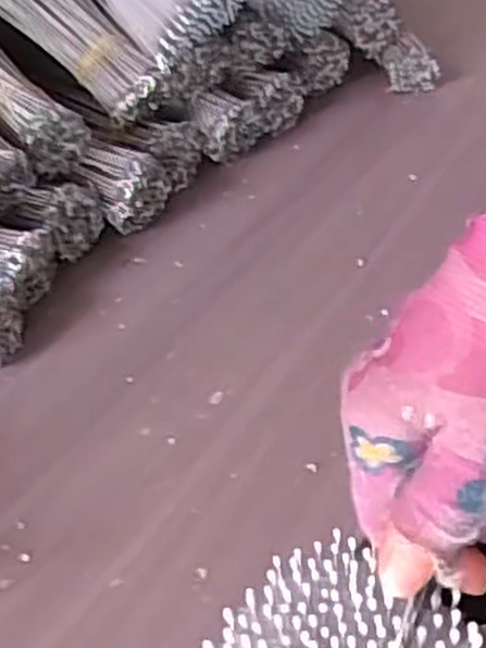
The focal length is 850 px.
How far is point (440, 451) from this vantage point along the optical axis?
253mm

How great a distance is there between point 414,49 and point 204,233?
26.3 cm

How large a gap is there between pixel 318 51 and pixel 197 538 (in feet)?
1.434

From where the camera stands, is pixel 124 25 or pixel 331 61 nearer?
pixel 124 25

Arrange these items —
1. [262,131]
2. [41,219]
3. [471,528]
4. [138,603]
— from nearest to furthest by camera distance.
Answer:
[471,528] → [138,603] → [41,219] → [262,131]

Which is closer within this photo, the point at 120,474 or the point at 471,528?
the point at 471,528

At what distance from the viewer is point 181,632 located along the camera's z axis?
1.106ft

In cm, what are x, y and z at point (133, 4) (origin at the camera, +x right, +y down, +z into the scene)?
(-7.1, -20.7, 54.7)

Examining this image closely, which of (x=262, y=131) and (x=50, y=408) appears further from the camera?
(x=262, y=131)

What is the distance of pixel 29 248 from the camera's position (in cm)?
47.6

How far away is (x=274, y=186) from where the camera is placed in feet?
1.924

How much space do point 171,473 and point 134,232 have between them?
0.641ft

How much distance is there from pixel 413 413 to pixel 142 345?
0.235m

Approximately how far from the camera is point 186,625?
1.113 ft

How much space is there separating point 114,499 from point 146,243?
0.196 m

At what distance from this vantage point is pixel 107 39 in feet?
1.810

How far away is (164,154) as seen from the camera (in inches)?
22.34

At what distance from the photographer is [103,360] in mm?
459

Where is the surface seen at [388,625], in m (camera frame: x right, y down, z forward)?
(0.048, 0.098, 0.280)

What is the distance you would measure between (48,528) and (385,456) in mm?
177

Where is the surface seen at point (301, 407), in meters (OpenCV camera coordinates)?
(0.030, 0.041, 0.424)

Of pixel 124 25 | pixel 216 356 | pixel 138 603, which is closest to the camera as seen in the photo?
pixel 138 603

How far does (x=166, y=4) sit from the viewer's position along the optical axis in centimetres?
53.0
